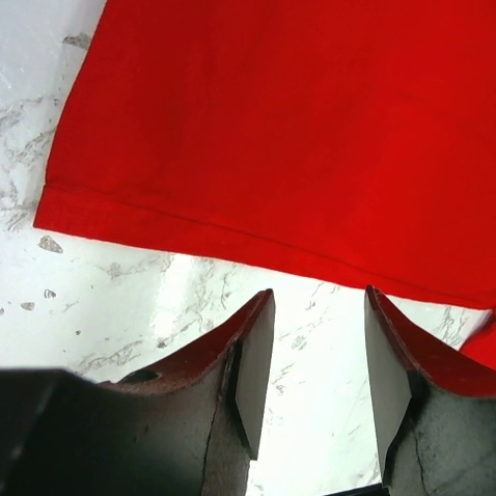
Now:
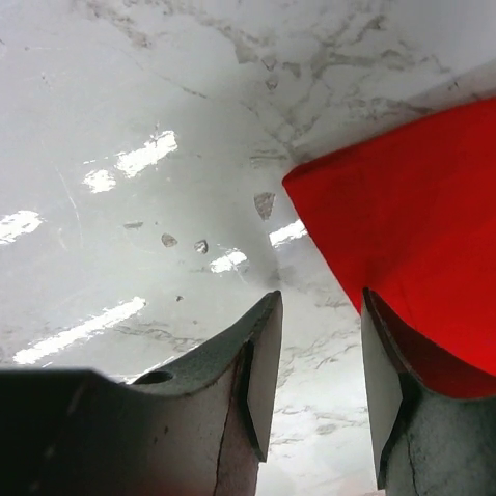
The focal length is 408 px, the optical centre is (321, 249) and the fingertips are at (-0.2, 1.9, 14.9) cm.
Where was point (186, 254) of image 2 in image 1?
[47, 305]
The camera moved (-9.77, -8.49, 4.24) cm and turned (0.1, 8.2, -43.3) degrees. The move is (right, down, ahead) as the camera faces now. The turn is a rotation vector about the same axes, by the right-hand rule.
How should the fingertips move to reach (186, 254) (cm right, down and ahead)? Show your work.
In image 1: (47, 305)
Lens distortion: small
With the camera's turn undone = (47, 305) rotated by (-0.1, -8.2, 43.3) degrees = (0, 63)
Parallax in y = 63 − 254 = -191 px
Pixels from centre = 63 − 249 = -186 px
Depth = (focal length × move down − pixels from centre × move ahead) / parallax = (408 × (-8.49) − (-186) × 4.24) / (-191) = (-3463.92 − (-788.64)) / (-191) = -2675.28 / (-191) = 14.0 cm
Right of the camera = (x − centre x) × depth / focal length = (186 − 321) × 14.0 / 408 = -4.6 cm
Down from the camera = (y − centre y) × depth / focal length = (254 − 249) × 14.0 / 408 = 0.2 cm
From the fingertips = (right, down, depth) − fingertips = (-4.6, 0.2, 14.0) − (-0.2, 1.9, 14.9) = (-4.4, -1.7, -0.9) cm
Would closing now pinch that exact spot? no
